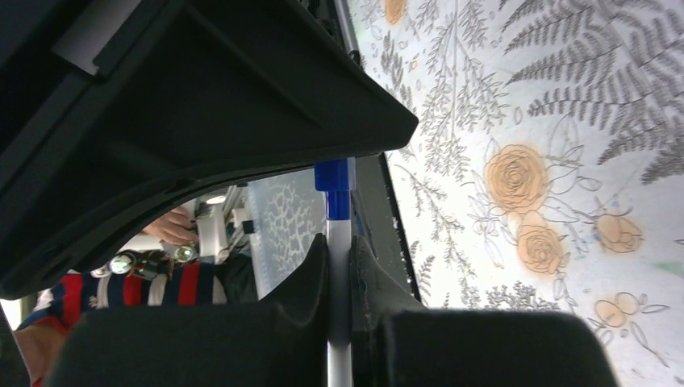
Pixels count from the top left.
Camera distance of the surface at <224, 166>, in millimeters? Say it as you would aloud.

Ninety-six millimetres.

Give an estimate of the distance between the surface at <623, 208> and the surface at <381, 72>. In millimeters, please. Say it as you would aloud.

Two hundred ten millimetres.

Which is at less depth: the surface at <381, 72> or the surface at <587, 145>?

The surface at <587, 145>.

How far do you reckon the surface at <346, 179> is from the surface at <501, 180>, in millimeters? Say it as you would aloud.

One hundred twenty-six millimetres.

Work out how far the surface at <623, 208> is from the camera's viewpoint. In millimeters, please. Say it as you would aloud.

One hundred fifty-four millimetres.

